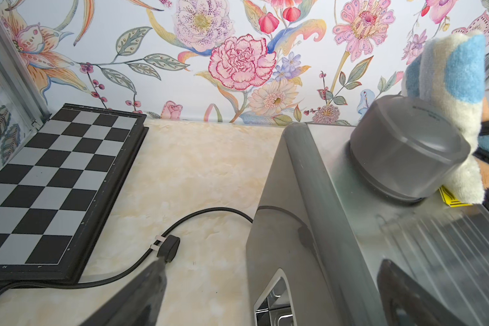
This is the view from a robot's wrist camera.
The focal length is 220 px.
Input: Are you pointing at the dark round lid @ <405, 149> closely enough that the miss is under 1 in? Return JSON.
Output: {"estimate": false}
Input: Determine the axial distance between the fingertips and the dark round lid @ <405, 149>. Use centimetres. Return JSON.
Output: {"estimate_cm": 6.5}
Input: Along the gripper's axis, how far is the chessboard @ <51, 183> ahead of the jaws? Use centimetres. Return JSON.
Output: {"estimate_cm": 21.8}
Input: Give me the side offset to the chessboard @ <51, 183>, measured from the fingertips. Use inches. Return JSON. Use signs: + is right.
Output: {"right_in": -13.7}
